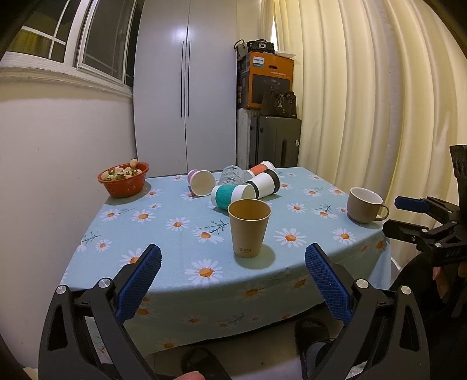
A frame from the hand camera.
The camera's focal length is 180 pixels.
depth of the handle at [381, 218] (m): 0.377
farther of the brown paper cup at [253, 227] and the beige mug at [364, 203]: beige mug
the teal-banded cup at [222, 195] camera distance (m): 0.420
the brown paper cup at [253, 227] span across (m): 0.057
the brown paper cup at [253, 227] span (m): 0.101
